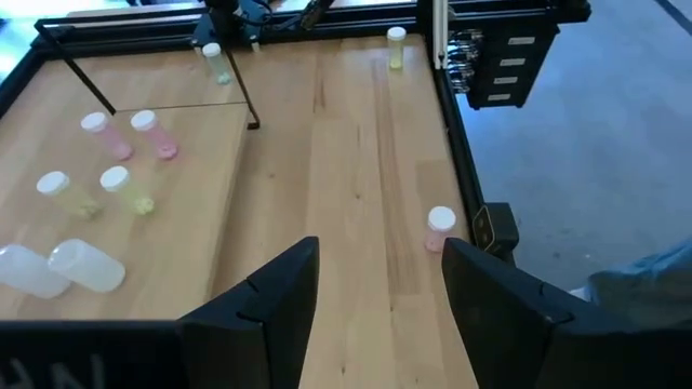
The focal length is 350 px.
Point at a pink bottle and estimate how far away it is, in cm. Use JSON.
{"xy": [145, 123], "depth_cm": 39.2}
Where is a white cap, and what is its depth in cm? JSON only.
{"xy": [54, 182], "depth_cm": 35.2}
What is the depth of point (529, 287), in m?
0.072
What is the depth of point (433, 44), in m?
0.587
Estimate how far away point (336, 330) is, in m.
0.357
